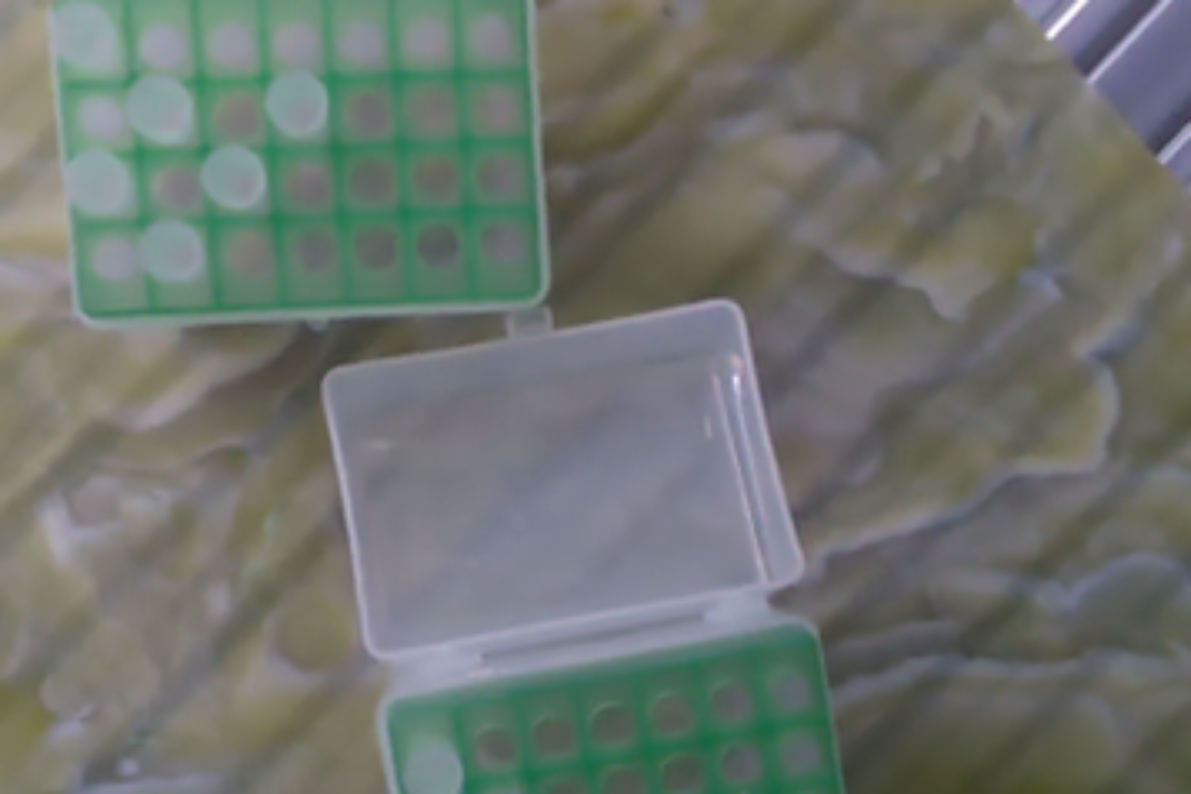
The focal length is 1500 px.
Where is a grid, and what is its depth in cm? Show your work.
Location: (301, 125)
Edges: (64, 157), (537, 145)
Apparent span = sqrt((537 - 64)^2 + (157 - 145)^2) = 473 px
Physical span ≈ 12.0 cm
Distance from the camera = focal length * physical span / apparent span = 1500 * 12.0 / 473 = 38.1 cm
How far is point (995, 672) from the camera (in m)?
0.56
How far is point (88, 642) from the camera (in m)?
0.53
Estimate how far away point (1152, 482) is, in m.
0.56
